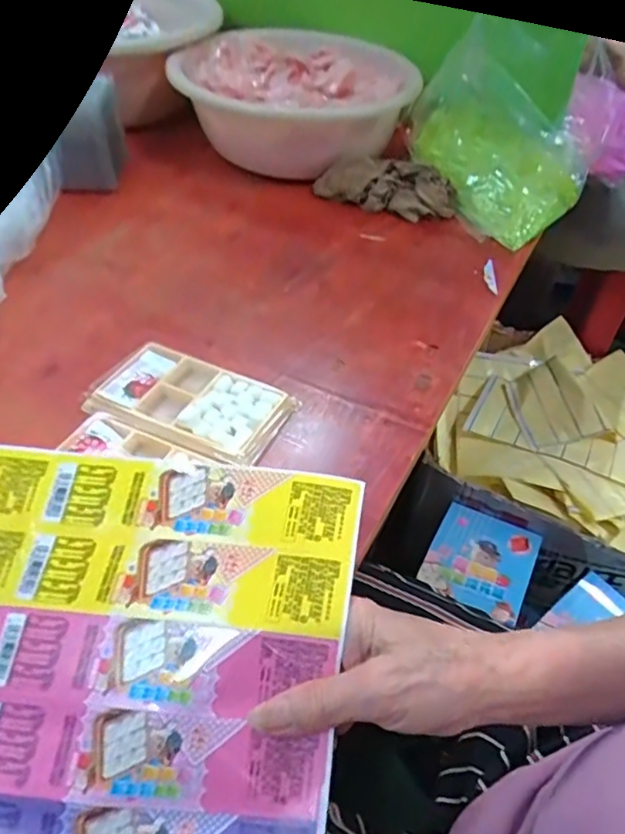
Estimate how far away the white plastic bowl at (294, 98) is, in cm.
71.0
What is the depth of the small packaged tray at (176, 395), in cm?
44.7
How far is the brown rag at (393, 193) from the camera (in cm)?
65.8
